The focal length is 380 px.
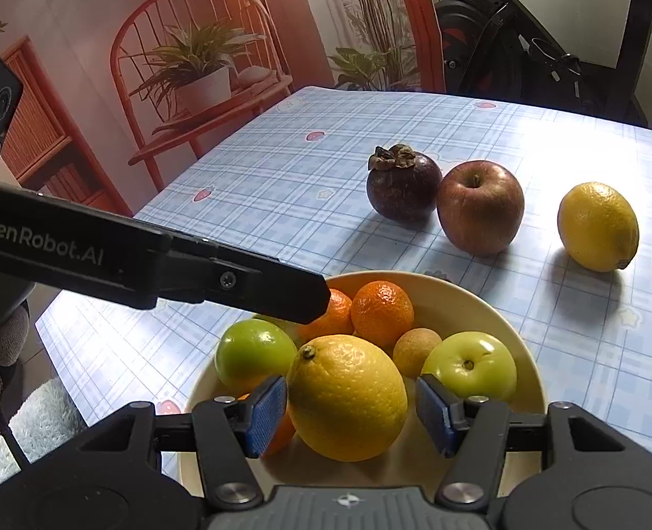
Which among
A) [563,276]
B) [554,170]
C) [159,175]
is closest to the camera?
[563,276]

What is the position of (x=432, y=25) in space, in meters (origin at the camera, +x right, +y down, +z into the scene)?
(0.315, -0.743, 0.994)

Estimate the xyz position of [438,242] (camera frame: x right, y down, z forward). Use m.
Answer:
(0.085, -0.018, 0.285)

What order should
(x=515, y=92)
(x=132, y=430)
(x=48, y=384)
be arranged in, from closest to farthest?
(x=132, y=430)
(x=48, y=384)
(x=515, y=92)

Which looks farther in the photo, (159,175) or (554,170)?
(159,175)

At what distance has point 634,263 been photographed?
0.210 metres

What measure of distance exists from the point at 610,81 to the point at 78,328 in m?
1.154

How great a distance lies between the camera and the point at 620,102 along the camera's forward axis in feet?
2.282

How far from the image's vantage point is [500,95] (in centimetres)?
107.0

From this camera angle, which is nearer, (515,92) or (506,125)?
(506,125)

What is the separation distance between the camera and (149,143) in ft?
2.819

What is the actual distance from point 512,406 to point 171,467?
21.1cm

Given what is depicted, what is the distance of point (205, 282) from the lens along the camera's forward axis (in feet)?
0.330

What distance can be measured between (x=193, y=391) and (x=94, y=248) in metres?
0.166

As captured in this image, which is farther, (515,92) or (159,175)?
(515,92)

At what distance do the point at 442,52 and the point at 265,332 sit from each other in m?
1.190

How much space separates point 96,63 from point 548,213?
92.4cm

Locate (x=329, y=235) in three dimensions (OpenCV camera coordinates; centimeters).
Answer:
(0.3, -2.5, 32.8)

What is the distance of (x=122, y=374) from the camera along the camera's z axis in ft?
0.946

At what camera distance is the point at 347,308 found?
0.757ft

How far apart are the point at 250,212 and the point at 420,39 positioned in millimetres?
952

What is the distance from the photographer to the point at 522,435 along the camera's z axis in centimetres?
7.7

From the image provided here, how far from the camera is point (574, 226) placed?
21.1 cm
